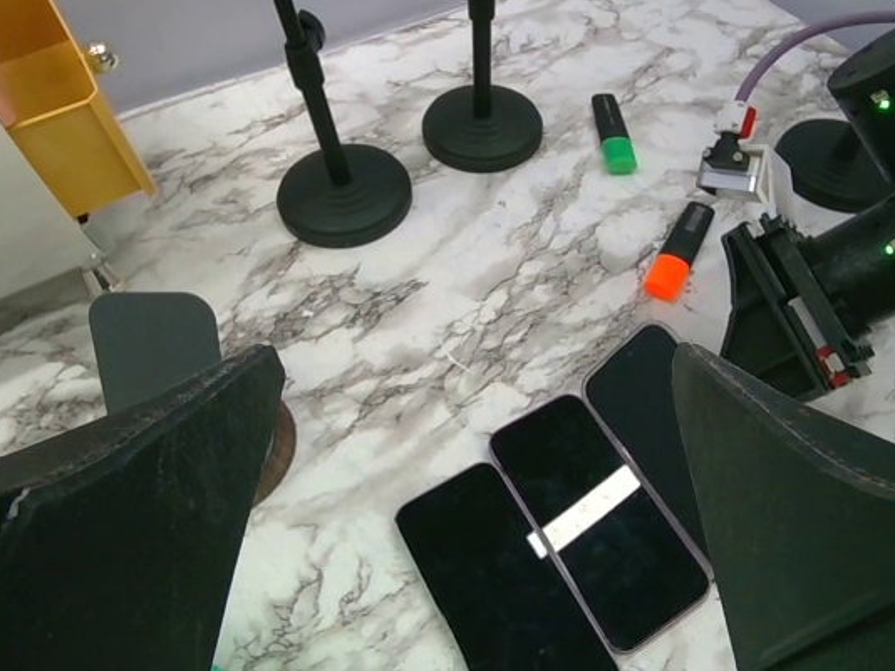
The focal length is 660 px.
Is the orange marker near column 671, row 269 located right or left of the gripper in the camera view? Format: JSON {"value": "right"}
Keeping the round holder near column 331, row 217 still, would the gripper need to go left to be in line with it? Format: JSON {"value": true}
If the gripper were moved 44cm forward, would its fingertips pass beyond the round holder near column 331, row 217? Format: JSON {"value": true}
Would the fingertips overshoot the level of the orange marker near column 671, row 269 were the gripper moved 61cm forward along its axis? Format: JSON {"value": true}
